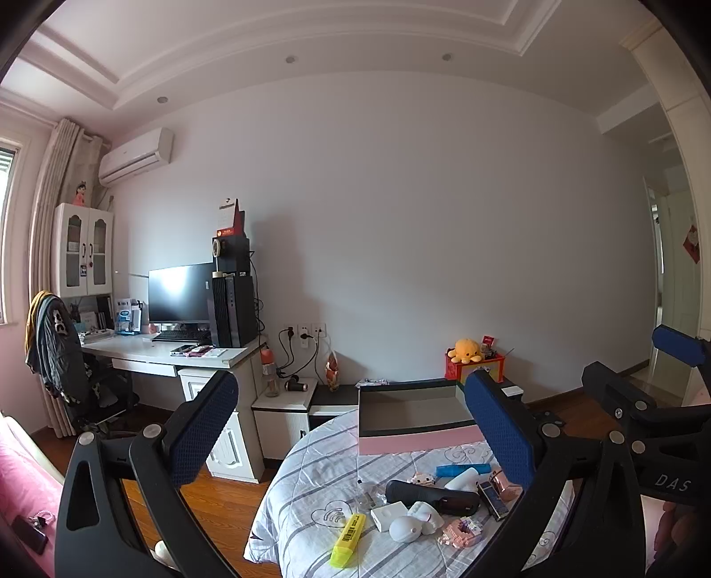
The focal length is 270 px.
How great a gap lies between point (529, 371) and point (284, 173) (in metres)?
2.19

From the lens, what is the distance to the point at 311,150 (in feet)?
5.24

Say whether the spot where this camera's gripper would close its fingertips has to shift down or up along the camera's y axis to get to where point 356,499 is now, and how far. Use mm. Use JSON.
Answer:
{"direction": "down", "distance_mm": 301}

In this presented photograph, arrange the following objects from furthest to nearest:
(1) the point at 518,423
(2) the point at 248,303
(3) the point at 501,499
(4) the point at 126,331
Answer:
(4) the point at 126,331
(2) the point at 248,303
(3) the point at 501,499
(1) the point at 518,423

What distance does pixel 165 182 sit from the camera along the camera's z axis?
1.64m

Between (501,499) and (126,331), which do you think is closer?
(501,499)

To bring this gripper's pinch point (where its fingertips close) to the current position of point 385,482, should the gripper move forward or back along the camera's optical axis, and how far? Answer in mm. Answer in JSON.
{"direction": "forward", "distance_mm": 263}

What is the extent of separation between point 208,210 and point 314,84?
120.2 centimetres

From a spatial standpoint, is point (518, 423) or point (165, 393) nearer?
point (518, 423)

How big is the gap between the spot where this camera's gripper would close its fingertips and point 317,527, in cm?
35.3

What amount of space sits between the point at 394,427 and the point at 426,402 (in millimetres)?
163

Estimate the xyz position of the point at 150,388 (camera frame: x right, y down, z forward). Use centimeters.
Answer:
(-162.8, 78.7, 170.2)

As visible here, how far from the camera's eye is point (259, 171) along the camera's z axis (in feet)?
5.29

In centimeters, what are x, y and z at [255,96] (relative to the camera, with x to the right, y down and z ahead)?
(-70.7, -147.8, 159.0)

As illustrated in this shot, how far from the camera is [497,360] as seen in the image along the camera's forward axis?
139.9cm

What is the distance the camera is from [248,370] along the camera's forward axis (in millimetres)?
1305

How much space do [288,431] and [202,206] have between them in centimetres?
154.3

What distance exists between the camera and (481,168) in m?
1.57

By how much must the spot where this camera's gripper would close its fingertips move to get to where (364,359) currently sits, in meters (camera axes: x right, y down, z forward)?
(0.093, 0.375, 1.505)

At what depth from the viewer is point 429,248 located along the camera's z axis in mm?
1599

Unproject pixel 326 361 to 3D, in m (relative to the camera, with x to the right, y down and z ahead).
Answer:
(-0.138, 0.422, 1.636)

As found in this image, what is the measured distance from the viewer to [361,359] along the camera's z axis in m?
1.64

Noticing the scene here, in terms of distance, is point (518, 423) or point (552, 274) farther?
point (552, 274)

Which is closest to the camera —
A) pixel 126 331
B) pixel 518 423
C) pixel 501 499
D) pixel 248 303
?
pixel 518 423

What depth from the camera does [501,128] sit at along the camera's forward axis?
154.7cm

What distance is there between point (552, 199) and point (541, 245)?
0.41m

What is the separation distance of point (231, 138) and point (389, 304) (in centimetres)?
160.2
